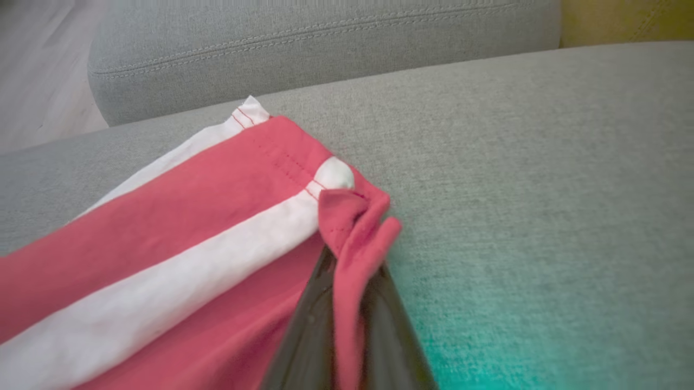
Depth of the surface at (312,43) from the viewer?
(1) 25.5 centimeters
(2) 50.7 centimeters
(1) 25.5 centimeters
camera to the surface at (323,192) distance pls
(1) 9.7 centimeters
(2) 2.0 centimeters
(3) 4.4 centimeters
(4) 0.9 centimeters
(1) 9.7 centimeters
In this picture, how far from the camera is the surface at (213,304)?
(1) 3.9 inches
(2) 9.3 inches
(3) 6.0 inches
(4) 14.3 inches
(1) 3.9 inches
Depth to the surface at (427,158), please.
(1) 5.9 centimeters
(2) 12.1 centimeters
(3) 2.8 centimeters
(2) 12.1 centimeters
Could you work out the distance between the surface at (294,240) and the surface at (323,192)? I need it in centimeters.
2.1 centimeters
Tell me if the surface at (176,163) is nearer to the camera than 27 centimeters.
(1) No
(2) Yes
(2) Yes
